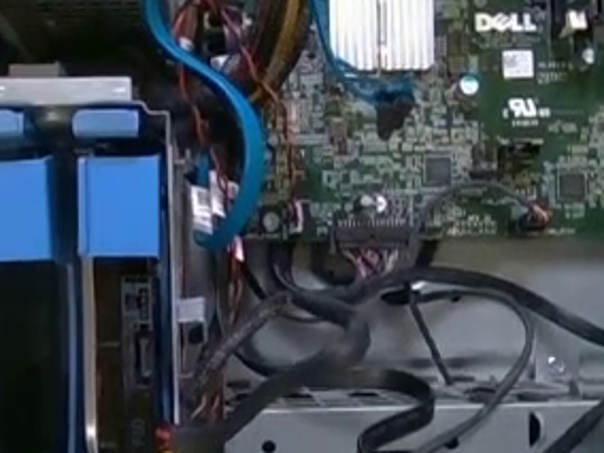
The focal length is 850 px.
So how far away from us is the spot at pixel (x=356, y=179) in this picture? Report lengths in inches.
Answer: 14.4 in.
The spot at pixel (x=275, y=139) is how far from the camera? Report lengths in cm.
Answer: 36.2 cm.
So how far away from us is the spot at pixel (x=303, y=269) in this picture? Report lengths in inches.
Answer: 14.4 in.
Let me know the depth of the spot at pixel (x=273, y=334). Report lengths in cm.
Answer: 36.2 cm.
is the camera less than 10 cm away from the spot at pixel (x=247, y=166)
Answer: No.
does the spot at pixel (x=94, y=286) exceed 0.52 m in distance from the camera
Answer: No.
